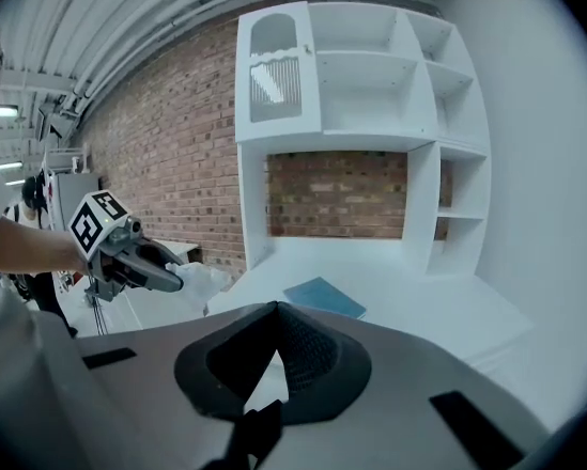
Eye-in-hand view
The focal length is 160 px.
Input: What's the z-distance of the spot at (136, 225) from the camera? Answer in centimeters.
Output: 19.4
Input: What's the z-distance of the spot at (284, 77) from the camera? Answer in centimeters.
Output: 42.4
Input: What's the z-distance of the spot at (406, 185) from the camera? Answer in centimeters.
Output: 75.0
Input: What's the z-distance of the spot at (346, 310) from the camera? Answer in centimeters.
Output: 42.1
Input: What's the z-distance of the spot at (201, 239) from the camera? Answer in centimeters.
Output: 105.7
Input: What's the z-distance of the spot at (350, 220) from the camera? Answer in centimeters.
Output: 85.4
